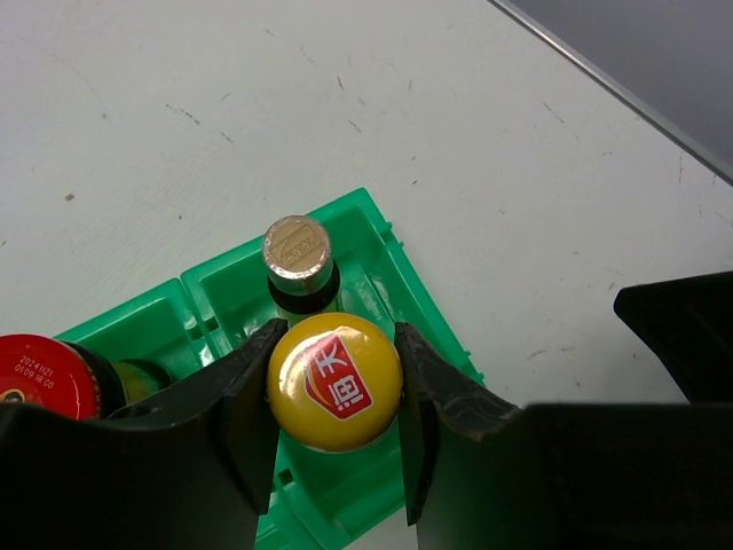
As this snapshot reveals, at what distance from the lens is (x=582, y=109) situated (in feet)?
1.275

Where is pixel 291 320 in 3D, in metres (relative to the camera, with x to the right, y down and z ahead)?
(-0.035, 0.021, 0.237)

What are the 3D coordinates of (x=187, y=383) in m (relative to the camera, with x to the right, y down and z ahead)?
(-0.035, 0.021, 0.091)

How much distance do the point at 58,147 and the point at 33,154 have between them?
19mm

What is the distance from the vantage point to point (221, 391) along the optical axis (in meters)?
0.086

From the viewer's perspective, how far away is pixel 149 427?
57 millimetres

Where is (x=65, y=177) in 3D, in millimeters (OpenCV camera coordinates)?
(-227, -80, 346)

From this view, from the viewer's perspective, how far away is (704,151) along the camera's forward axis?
0.407 meters

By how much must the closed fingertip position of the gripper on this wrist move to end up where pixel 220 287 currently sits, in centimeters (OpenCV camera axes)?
(-7.5, -1.2, 11.3)

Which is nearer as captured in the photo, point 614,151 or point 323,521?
point 323,521

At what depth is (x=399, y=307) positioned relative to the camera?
294 mm

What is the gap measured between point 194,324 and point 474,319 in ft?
0.649

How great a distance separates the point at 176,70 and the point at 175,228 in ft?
0.471

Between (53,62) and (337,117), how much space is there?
0.793ft

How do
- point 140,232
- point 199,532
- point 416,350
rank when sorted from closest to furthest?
point 199,532 < point 416,350 < point 140,232

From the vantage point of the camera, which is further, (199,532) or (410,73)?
(410,73)

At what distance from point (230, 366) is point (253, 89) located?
0.333 m

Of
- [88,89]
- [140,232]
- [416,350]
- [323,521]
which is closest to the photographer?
[416,350]

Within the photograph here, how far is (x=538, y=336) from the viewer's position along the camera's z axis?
334 mm

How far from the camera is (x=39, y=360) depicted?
179 mm

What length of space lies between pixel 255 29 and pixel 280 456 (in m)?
0.355

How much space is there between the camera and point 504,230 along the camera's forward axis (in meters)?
0.354

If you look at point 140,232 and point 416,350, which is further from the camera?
point 140,232

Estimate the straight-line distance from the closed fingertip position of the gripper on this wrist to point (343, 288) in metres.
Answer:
0.181

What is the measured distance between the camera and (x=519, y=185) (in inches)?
14.40

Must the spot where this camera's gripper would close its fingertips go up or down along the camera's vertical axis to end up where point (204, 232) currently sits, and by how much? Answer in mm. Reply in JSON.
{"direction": "up", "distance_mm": 53}

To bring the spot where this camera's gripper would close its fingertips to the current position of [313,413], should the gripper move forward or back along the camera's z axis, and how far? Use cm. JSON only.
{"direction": "back", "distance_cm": 4.8}
